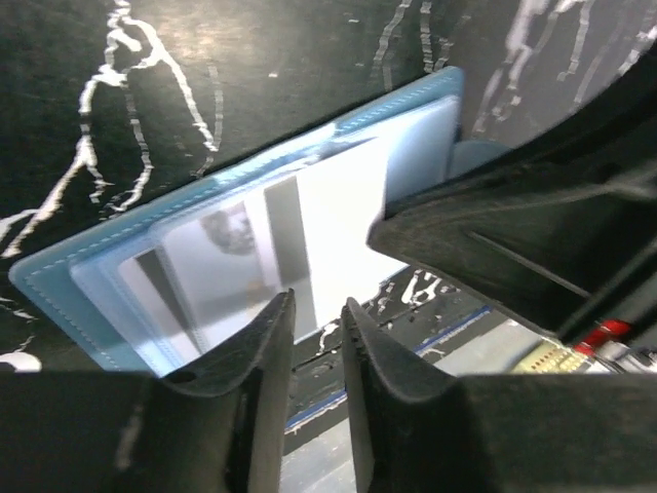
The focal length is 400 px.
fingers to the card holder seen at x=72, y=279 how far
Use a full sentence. Measured at the fingertips, my distance to the card holder seen at x=72, y=279 is 7.8 cm.
